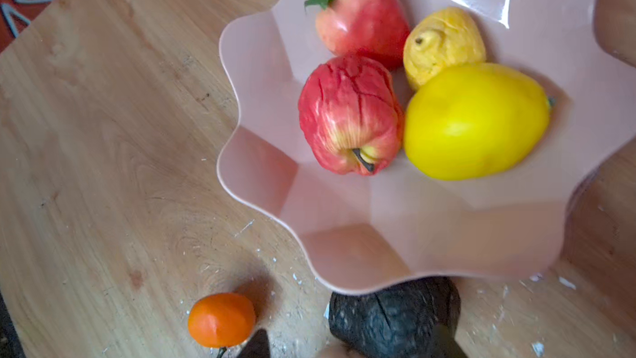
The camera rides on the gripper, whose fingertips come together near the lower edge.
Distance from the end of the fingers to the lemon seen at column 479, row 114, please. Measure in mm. 123 mm
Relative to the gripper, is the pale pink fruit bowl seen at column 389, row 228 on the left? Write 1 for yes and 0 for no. 0
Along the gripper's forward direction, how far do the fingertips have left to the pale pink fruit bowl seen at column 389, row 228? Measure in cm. 10.0 cm
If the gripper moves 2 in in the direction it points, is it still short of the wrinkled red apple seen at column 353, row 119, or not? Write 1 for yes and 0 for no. 1
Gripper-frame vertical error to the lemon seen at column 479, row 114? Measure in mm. 42 mm up
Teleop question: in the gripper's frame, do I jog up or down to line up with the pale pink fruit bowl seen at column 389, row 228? down
